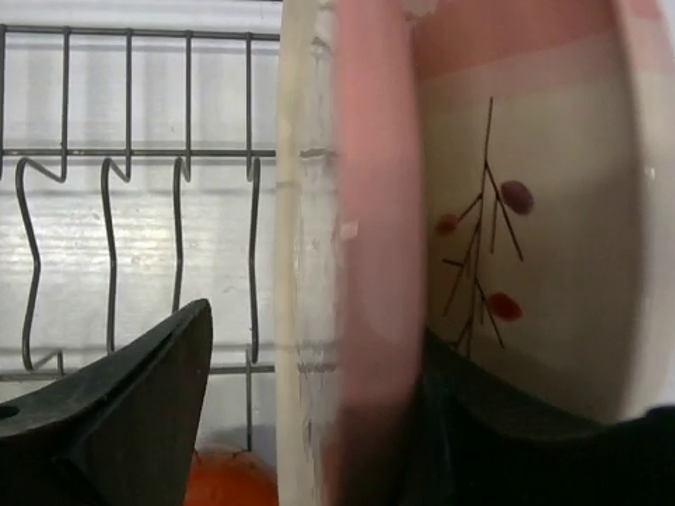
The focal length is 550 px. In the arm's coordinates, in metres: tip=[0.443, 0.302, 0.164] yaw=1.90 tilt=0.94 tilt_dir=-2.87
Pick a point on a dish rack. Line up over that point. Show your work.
Dish rack: pixel (60, 192)
Spot straight below the gripper: (285, 298)
Error right in the picture ≈ -0.118 m
Error up in the picture ≈ 0.055 m
Picture right, in the arm's axes = (cos(yaw), sin(yaw)) = (cos(1.90), sin(1.90)) = (-0.323, 0.946)
Picture up, in the arm's axes = (-sin(yaw), cos(yaw)) = (-0.946, -0.323)
Move = error right · picture right + error up · picture up = -0.118 · (-0.323, 0.946) + 0.055 · (-0.946, -0.323) = (-0.014, -0.129) m
New position = tip + move = (0.443, 0.302) + (-0.014, -0.129) = (0.429, 0.173) m
Distance to move = √((-0.014)² + (-0.129)²) = 0.130 m
Lined up to begin with (within 0.02 m)? 0.130 ≥ 0.02, so no
